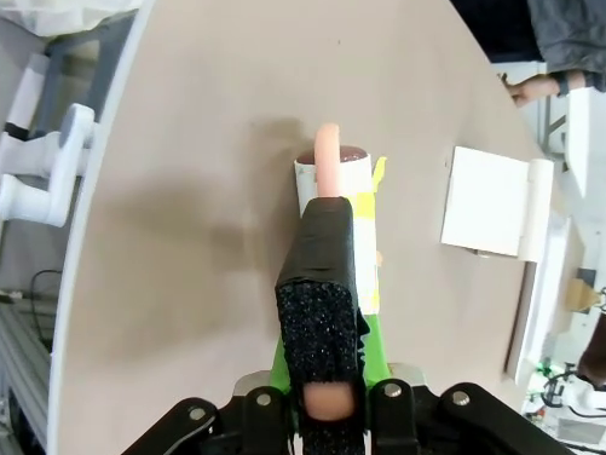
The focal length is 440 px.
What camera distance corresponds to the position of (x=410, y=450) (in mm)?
85

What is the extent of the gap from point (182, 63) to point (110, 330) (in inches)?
5.02

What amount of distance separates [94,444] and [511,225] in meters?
0.414

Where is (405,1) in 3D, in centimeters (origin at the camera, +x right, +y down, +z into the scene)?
(8.7, -19.3, 33.3)

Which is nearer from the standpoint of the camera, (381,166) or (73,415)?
(73,415)

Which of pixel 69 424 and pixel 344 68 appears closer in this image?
pixel 69 424

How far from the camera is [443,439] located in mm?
99

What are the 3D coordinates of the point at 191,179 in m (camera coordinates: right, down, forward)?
(-0.054, -0.023, 0.205)

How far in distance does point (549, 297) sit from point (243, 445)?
1.113m

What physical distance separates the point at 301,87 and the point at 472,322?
1.404 feet

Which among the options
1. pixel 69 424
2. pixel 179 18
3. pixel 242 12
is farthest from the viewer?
pixel 242 12

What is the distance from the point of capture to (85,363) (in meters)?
0.172

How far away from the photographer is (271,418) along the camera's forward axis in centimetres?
10.1

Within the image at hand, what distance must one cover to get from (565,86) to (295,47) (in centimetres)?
83.7

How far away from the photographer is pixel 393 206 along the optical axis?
34.9cm

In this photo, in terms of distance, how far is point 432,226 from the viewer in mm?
410

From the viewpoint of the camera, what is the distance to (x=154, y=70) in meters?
0.181

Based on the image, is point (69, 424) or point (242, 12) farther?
point (242, 12)

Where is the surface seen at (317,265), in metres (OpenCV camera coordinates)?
(0.004, 0.010, 0.109)

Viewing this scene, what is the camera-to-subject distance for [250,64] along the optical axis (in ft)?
0.728

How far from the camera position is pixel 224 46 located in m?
0.207

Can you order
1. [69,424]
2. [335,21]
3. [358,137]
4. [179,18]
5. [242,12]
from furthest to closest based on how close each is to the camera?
1. [358,137]
2. [335,21]
3. [242,12]
4. [179,18]
5. [69,424]

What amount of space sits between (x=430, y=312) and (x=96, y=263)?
0.348 metres
